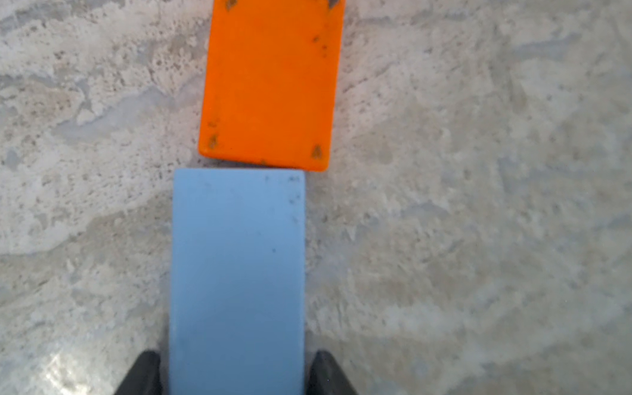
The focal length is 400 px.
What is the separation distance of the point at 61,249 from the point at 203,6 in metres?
0.07

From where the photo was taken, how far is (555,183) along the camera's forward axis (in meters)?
0.11

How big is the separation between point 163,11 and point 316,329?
0.08 m

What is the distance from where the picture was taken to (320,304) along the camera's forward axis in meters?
0.10

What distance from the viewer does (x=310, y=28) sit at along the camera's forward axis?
3.35 inches

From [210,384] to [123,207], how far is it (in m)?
0.04

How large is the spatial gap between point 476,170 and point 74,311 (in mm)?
105

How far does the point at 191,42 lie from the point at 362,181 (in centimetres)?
5.4

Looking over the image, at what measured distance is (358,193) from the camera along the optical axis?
0.10 metres

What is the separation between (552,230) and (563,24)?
48 mm

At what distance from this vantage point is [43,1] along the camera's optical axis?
0.09 m

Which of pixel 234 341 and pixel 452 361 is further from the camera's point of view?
pixel 452 361

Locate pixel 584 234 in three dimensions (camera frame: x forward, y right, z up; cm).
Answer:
(11.4, 6.3, -0.7)

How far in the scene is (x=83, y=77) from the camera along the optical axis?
9.0cm

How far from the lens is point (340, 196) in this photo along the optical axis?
0.10 metres

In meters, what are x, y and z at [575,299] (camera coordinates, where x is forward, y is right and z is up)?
(0.115, 0.060, -0.022)

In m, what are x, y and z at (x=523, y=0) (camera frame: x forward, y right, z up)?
(0.109, 0.051, 0.047)

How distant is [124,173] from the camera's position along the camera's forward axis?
3.68 inches

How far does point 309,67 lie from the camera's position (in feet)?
0.28

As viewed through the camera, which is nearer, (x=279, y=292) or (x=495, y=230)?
(x=279, y=292)
